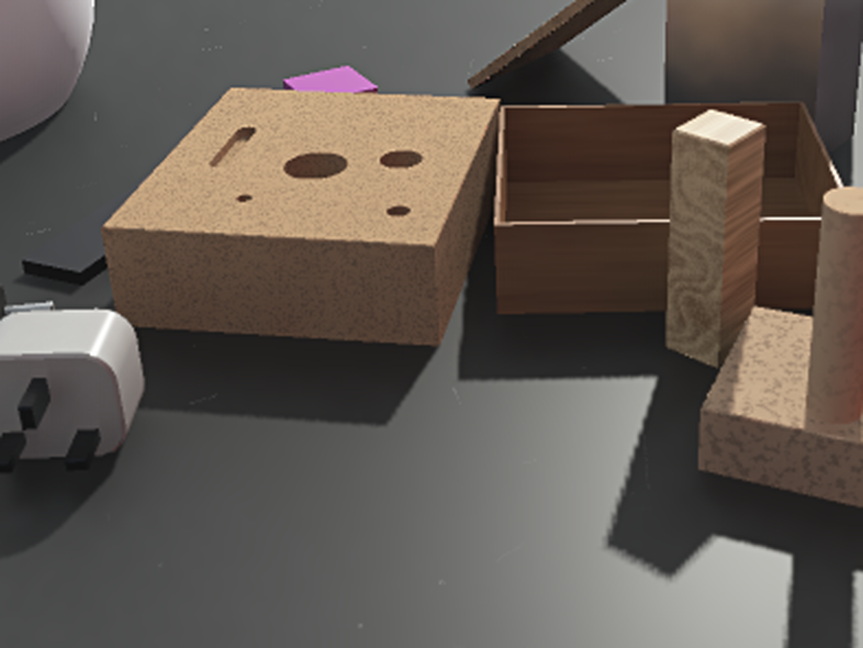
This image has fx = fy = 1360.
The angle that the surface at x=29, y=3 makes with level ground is 88°.
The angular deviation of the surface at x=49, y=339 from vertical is 90°.
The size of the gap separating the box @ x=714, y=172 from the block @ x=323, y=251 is 77 mm.
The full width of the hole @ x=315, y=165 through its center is 24 mm.
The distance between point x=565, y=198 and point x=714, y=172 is 148 mm.
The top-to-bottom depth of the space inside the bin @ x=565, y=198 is 34 mm.
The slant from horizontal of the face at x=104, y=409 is 90°.
